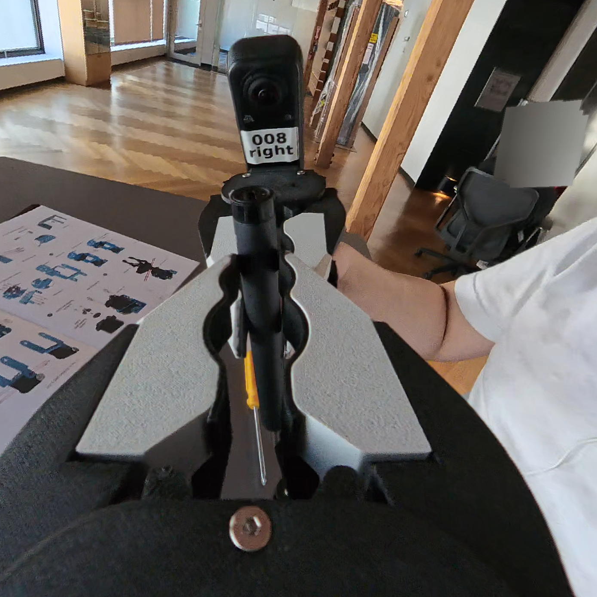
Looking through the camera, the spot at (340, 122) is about 4.43 metres away.
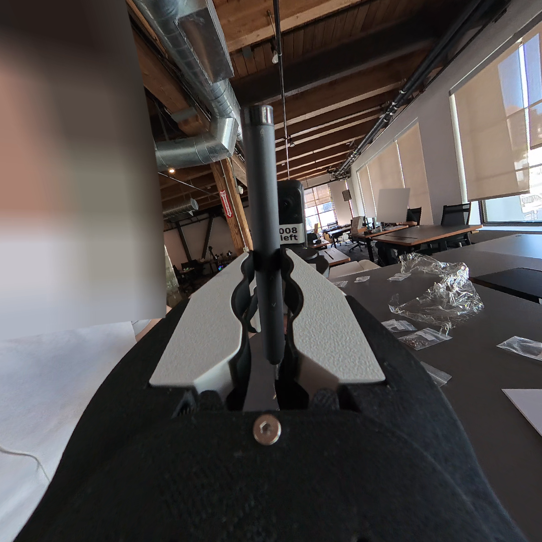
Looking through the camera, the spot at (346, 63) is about 3.06 metres away.
